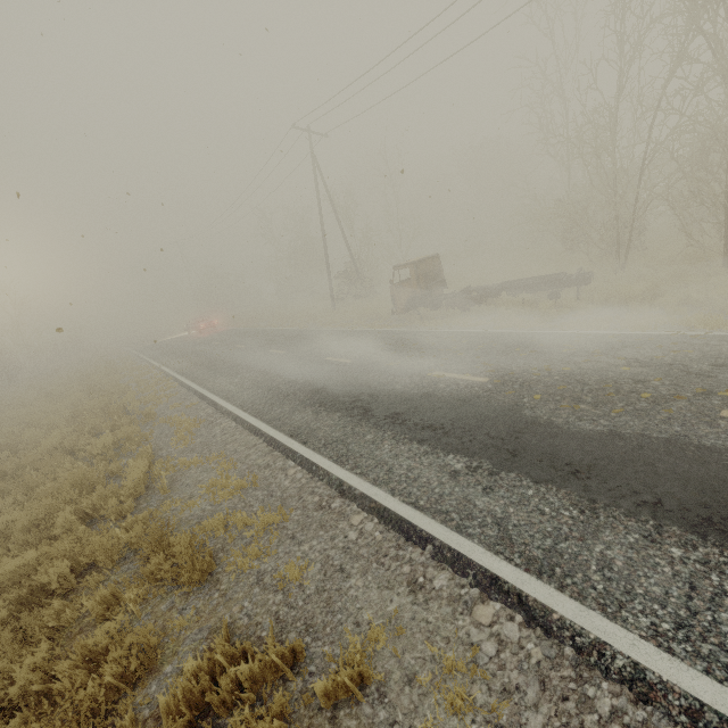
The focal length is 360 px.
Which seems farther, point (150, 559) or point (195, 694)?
point (150, 559)

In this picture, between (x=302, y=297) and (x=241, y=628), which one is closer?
(x=241, y=628)

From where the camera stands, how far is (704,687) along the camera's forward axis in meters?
2.36

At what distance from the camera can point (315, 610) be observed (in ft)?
12.4

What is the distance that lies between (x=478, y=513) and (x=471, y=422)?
2.06m

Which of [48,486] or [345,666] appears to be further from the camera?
[48,486]

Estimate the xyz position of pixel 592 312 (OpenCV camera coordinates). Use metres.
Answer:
(6.89, -1.56, 10.99)

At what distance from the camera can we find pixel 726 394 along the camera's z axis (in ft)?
16.5

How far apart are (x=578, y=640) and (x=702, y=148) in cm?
1483

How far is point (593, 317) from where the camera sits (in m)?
10.6

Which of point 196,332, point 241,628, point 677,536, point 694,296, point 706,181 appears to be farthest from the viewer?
point 196,332

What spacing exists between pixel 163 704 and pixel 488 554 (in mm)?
3107

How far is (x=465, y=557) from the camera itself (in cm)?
377

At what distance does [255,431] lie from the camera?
8.49m

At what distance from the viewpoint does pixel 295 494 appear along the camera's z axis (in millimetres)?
5844

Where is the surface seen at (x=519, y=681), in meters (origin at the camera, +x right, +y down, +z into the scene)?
(1.18, 2.42, 2.77)

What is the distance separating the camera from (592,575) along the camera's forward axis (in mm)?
3221

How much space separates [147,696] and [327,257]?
2426cm

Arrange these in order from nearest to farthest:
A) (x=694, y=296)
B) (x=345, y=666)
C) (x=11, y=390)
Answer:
(x=345, y=666) < (x=694, y=296) < (x=11, y=390)

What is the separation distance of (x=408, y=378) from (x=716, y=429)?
17.8 feet

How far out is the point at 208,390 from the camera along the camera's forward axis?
12930 mm
